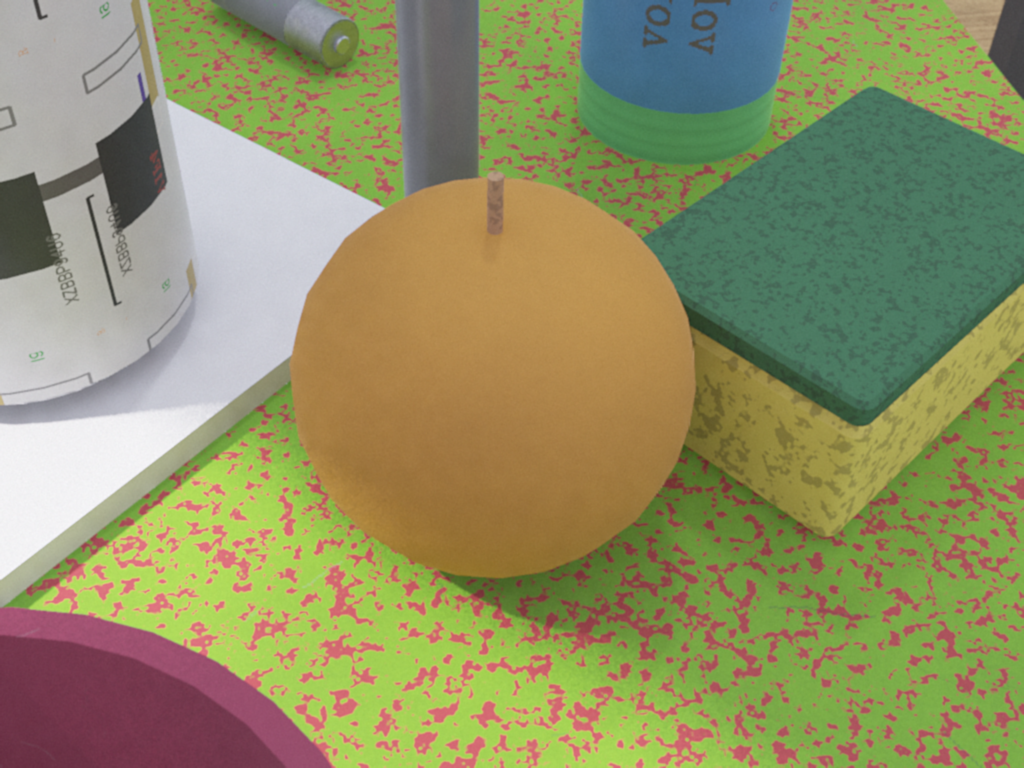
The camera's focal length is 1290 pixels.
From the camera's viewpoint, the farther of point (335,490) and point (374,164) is point (374,164).
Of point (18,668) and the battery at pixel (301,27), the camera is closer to point (18,668).
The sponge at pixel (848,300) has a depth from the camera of 23 cm.
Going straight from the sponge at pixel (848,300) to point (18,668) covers 16 cm.
